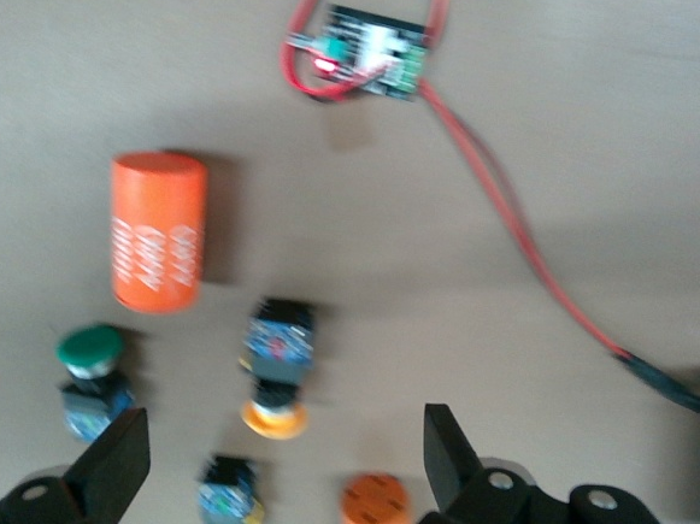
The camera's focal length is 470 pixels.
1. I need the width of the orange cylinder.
The estimated width of the orange cylinder is 49mm.
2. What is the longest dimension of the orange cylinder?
The longest measurement of the orange cylinder is around 88mm.
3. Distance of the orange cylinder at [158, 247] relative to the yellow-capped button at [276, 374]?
In the real scene, the yellow-capped button at [276, 374] and the orange cylinder are separated by 100mm, point to point.
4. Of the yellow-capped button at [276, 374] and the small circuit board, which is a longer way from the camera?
From the camera's viewpoint, the farther of the yellow-capped button at [276, 374] and the small circuit board is the yellow-capped button.
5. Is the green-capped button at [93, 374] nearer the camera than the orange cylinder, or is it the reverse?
Between the green-capped button at [93, 374] and the orange cylinder, the one that comes first in depth is the orange cylinder.
